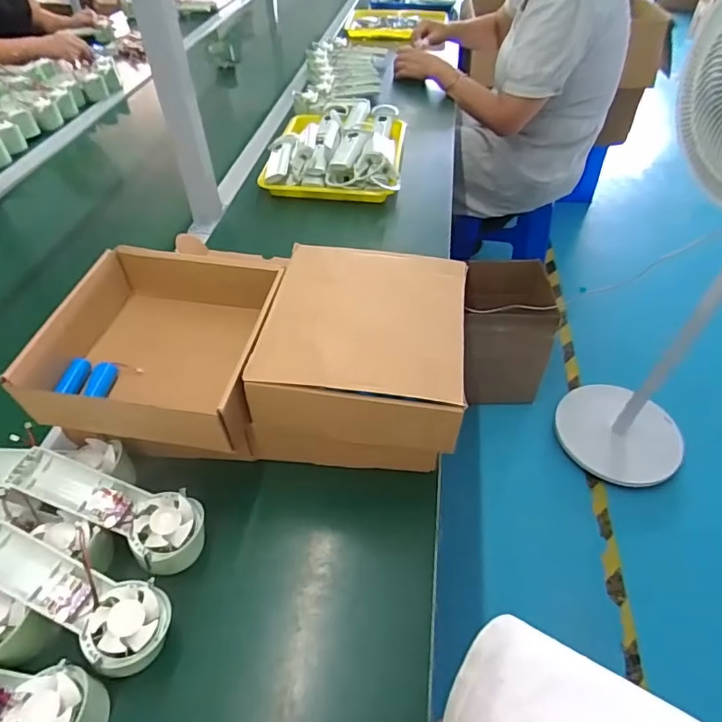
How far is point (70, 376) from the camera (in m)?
0.498
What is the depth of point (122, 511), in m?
0.434
